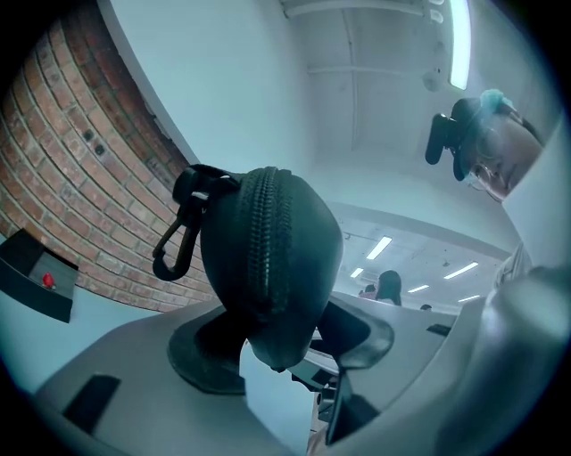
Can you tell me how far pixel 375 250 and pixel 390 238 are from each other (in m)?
0.56

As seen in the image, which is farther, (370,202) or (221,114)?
(370,202)

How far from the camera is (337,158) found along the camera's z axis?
170.6cm

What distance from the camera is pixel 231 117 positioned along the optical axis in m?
0.51

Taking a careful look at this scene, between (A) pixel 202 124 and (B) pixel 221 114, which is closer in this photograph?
(A) pixel 202 124

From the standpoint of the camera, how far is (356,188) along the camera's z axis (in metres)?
1.34

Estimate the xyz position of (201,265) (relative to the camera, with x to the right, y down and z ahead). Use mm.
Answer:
(-479, 226, 704)

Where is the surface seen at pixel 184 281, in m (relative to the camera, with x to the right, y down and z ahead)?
(-0.538, 0.298, 0.609)

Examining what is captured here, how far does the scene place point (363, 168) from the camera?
1482 mm

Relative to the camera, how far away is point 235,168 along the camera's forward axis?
2.078ft

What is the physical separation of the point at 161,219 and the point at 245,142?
56.1 centimetres

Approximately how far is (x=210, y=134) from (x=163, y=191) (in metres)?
0.31

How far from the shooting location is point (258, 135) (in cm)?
70.5

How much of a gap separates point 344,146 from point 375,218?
50.26 inches

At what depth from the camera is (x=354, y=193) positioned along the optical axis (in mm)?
1310

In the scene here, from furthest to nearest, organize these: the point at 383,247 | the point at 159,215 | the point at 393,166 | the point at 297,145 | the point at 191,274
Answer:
1. the point at 383,247
2. the point at 393,166
3. the point at 297,145
4. the point at 191,274
5. the point at 159,215

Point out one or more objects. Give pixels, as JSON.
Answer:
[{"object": "case", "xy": [267, 258]}, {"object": "black carabiner clip", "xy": [177, 246]}]

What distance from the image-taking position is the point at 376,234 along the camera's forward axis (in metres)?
2.33
